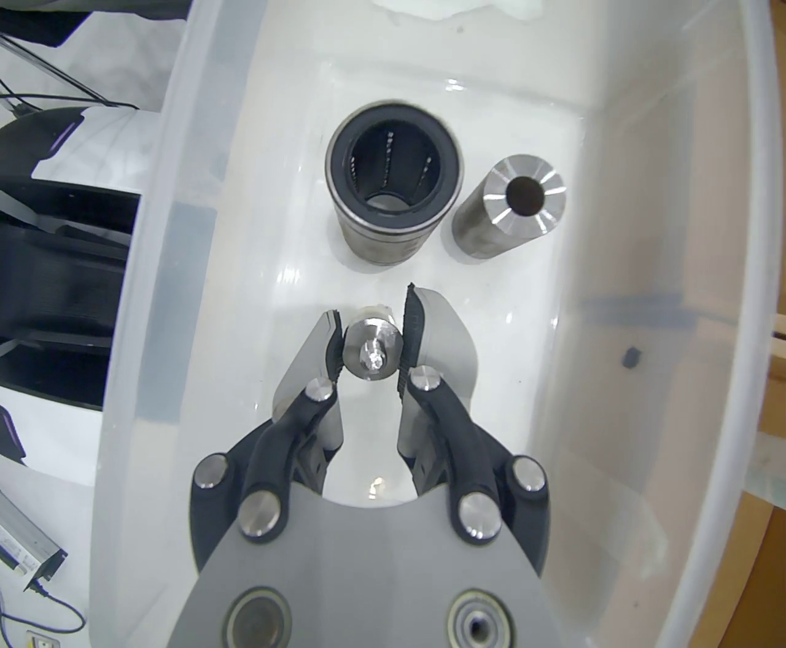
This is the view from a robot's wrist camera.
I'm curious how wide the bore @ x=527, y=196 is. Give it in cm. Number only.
1.7
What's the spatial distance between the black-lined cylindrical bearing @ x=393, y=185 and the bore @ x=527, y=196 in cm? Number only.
6.6
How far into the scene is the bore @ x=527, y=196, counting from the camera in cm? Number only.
13.1
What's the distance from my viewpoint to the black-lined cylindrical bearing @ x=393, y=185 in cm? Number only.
15.5
